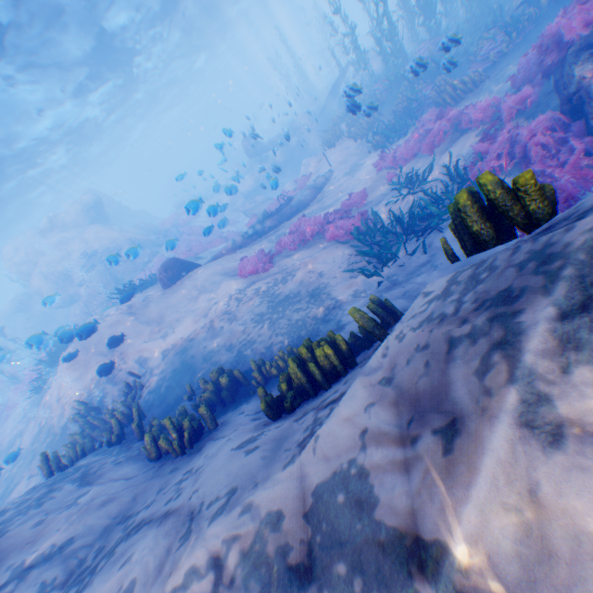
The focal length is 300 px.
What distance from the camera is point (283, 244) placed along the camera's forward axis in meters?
11.2

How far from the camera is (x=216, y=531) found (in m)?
2.14

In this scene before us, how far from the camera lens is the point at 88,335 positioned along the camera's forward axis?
9477 mm

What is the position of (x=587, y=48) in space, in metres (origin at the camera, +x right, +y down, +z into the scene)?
(5.70, -4.85, 5.80)

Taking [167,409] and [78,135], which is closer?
[167,409]

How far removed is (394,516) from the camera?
1.59 m

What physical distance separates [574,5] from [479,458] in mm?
9700

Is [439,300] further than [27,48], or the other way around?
[27,48]

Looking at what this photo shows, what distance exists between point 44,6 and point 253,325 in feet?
54.5

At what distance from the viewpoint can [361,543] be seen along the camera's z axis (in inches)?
63.4

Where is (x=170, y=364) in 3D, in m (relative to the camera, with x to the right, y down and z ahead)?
(-3.98, 2.14, 9.34)

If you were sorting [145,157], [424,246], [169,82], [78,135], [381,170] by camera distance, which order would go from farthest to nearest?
[145,157], [169,82], [78,135], [381,170], [424,246]

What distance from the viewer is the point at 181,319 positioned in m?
10.7

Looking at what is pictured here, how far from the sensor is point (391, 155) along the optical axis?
38.9 feet

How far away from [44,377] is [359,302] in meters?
16.7

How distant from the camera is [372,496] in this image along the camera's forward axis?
5.74ft

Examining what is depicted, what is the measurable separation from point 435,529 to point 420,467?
300 millimetres

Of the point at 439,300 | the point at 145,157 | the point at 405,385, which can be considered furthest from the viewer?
the point at 145,157

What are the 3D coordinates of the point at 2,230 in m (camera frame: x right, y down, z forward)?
(-33.58, -7.56, 33.84)

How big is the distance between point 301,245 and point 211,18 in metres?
32.2

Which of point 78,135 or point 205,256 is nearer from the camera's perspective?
point 205,256

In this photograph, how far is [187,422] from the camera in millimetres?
5246

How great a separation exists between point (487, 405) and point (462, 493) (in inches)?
16.1
